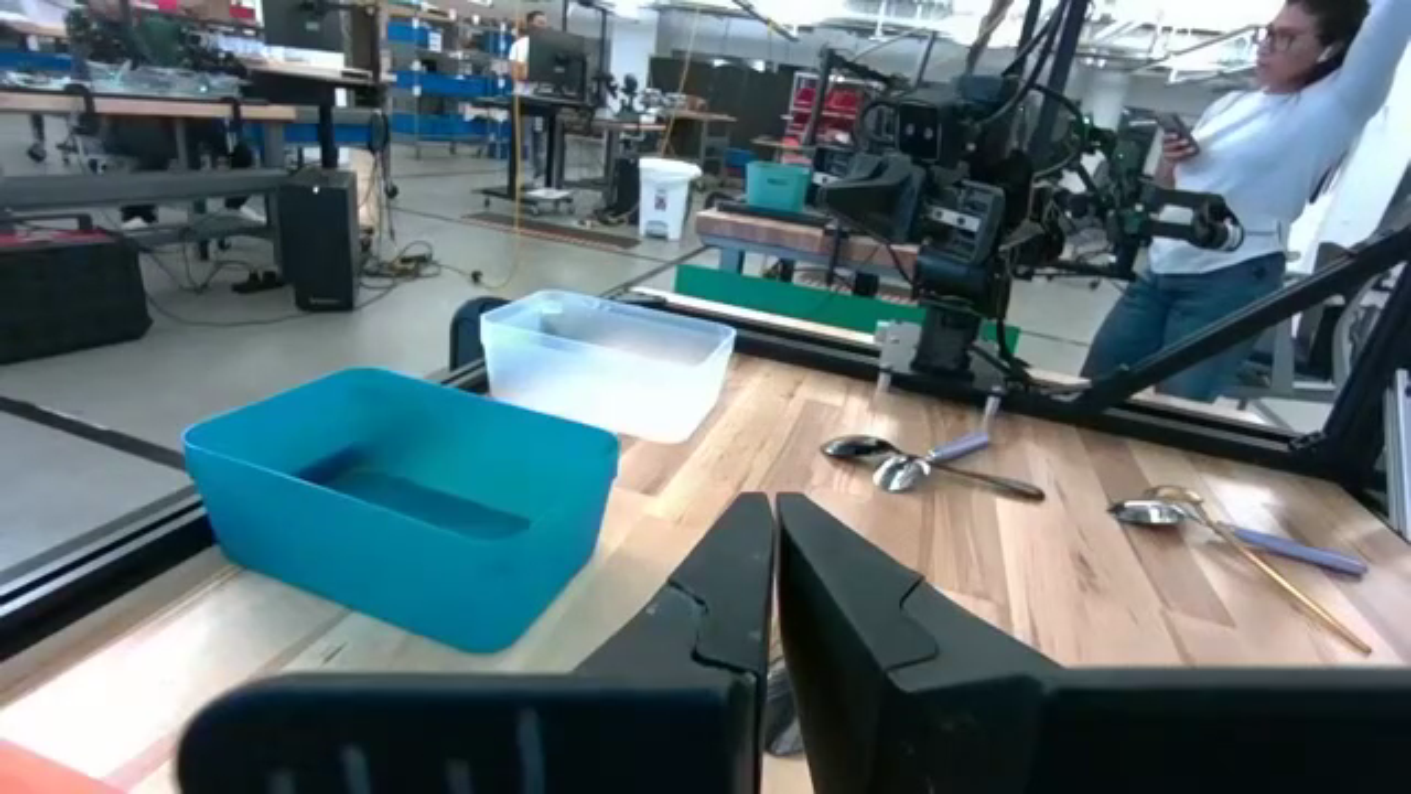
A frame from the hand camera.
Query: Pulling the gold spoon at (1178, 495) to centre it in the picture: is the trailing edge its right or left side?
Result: Right
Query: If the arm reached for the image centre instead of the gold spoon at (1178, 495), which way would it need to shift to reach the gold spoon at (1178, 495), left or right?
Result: Right
